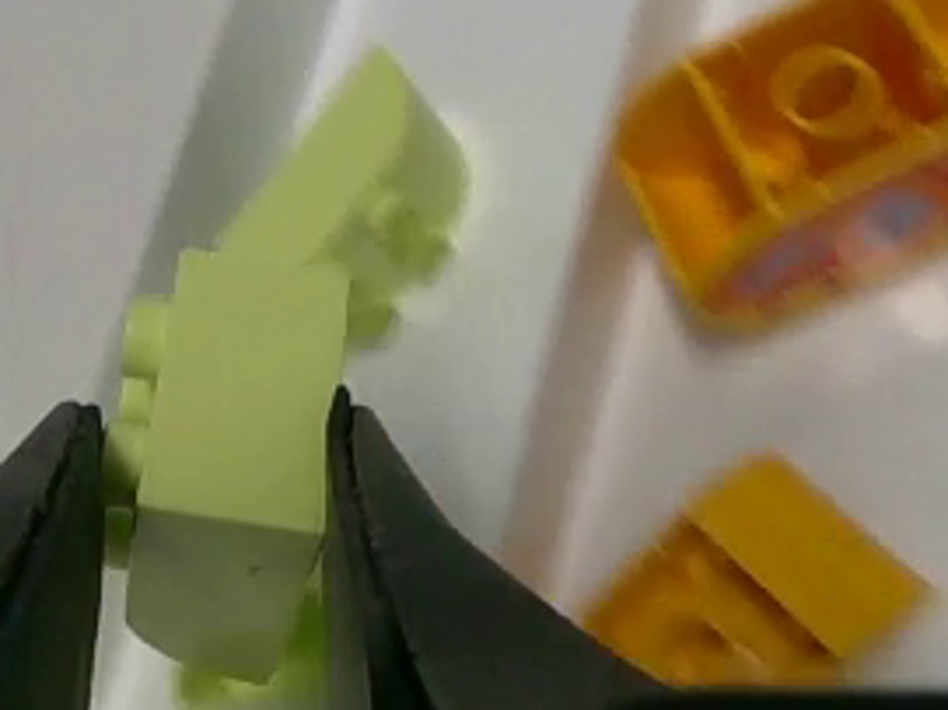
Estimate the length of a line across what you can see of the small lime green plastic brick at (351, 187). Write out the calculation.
True size ≈ 3.6 cm
Edge pixels: (297, 145), (443, 260)
Apparent size = √((443 − 297)² + (260 − 145)²) = 186 px
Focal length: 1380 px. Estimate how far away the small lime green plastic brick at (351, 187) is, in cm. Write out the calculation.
Distance from the camera = focal length × true size / apparent size = 1380 × 3.6 / 186 = 26.7 cm
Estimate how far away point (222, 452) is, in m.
0.14
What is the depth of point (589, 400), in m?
0.24
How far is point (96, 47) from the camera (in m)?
0.33
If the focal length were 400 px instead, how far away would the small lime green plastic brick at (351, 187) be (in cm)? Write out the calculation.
Distance from the camera = focal length × true size / apparent size = 400 × 3.6 / 186 = 7.7 cm
